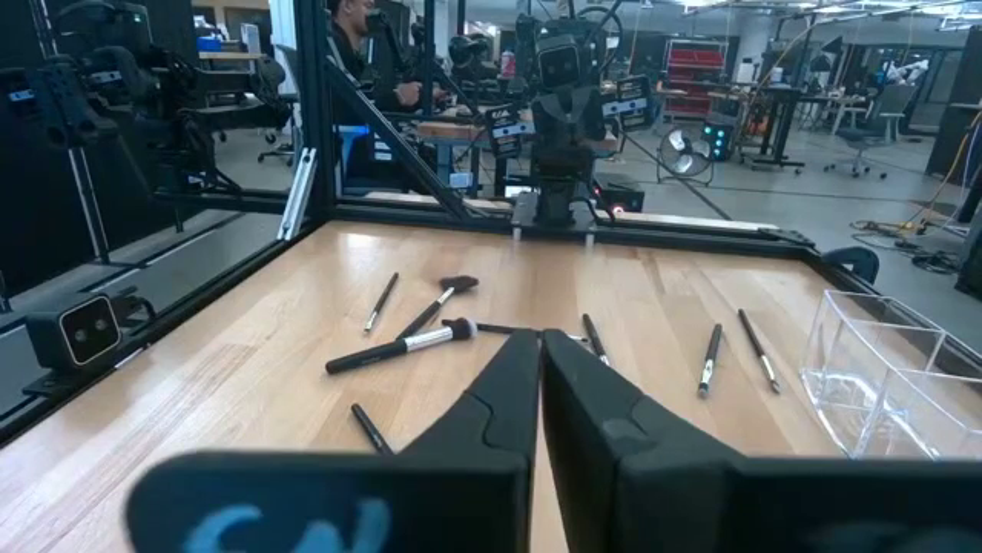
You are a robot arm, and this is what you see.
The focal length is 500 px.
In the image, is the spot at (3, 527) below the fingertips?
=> Yes.
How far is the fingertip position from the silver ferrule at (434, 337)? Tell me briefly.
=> Around 334 millimeters, I'd say.
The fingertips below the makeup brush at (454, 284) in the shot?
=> Yes.
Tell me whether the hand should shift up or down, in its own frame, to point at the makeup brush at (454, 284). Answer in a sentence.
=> Shift down.
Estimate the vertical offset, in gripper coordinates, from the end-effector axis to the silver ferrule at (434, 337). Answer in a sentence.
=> Shift 151 millimeters down.
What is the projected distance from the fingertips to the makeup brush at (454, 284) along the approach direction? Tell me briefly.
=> Something like 412 millimeters.
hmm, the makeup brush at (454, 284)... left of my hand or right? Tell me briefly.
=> My answer: left.
